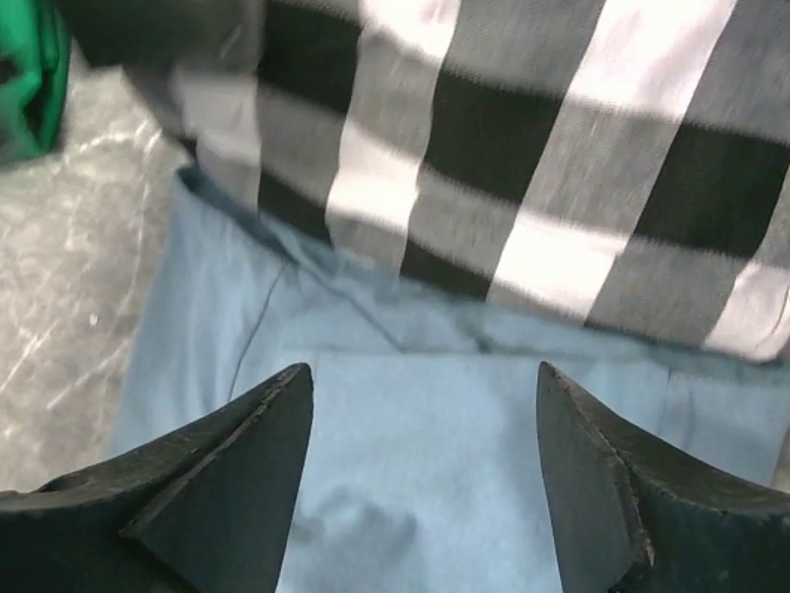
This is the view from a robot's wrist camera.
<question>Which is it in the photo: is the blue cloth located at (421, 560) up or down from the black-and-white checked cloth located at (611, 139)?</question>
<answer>down</answer>
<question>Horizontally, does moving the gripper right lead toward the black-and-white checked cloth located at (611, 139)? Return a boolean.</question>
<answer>true</answer>
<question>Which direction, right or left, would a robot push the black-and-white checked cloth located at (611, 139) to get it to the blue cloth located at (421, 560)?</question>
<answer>left</answer>
